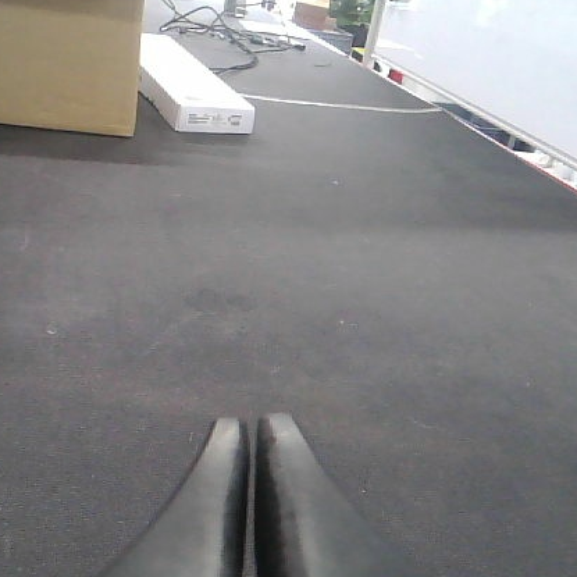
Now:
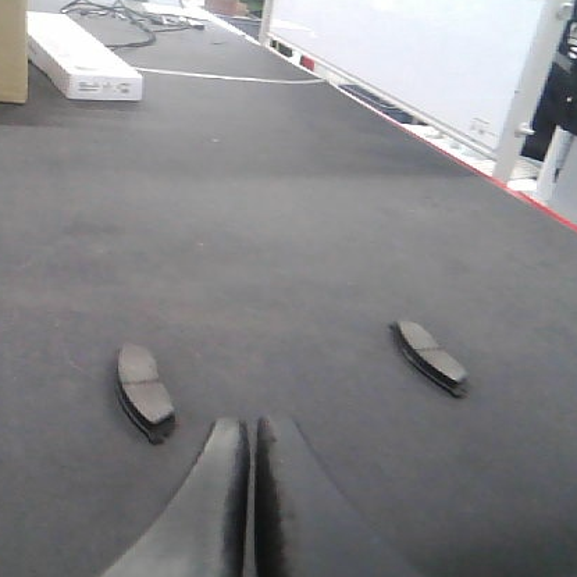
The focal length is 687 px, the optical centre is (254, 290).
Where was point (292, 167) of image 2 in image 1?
[426, 218]
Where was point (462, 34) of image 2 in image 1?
out of view
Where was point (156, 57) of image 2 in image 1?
[261, 82]
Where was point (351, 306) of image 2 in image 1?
[535, 419]
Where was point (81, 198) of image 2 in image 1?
[201, 257]
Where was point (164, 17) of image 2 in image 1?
[264, 36]
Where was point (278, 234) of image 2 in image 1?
[428, 309]
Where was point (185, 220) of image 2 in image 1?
[319, 288]
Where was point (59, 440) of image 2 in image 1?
out of view
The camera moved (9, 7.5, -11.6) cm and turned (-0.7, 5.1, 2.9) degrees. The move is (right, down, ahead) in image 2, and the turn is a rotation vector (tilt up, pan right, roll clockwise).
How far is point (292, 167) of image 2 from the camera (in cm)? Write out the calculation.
Match in image 1: (426, 218)
Lens distortion: small
With the camera's turn undone = (426, 218) rotated by (0.7, -5.1, -2.9) degrees = (359, 204)
Disparity in x = 359 - 292 = 67 px
Pixels from centre = 359 - 254 = 105 px
Depth = (focal length × move right - pixels from centre × move ahead) / disparity = (687 × 9 - 105 × (-11.6)) / 67 = (6183 - (-1218)) / 67 = 7401 / 67 = 110.5 cm
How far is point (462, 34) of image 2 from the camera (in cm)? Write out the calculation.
Match in image 1: out of view, so can't triangulate
Depth by eye ≈ 134.7 cm
